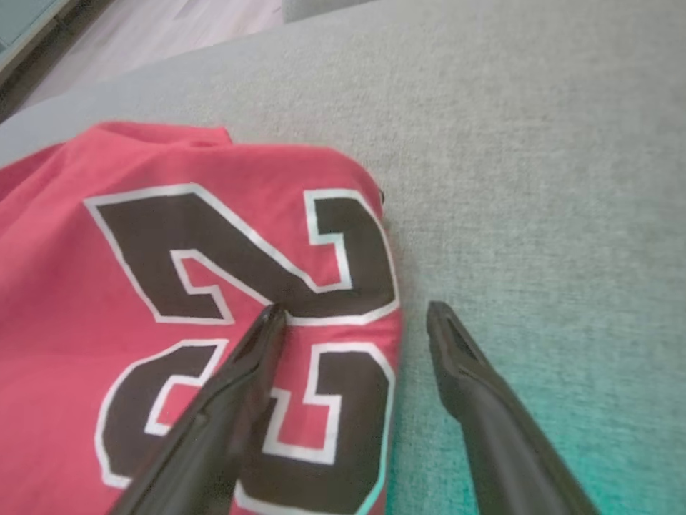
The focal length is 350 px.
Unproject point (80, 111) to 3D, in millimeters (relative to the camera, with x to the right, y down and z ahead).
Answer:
(-234, -130, 321)

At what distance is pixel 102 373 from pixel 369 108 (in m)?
0.153

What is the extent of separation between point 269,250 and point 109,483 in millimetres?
73

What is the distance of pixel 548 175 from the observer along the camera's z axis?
12.3 centimetres

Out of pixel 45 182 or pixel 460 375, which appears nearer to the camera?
pixel 460 375

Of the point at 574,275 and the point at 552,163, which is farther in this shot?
the point at 552,163

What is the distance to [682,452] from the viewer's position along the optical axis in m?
0.075

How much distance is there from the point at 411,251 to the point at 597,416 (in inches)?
2.83

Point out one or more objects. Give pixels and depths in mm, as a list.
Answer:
- garment (36,343): 113 mm

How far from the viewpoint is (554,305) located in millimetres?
101

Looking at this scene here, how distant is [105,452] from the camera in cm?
8.8

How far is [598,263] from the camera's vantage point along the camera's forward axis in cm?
10.2

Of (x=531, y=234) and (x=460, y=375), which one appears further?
(x=531, y=234)

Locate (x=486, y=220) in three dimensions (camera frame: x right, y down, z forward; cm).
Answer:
(5.0, -1.3, 12.1)

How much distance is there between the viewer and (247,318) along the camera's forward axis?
0.105 metres

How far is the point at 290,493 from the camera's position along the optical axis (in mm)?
74

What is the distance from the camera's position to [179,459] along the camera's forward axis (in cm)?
5.9

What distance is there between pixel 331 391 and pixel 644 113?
146 millimetres
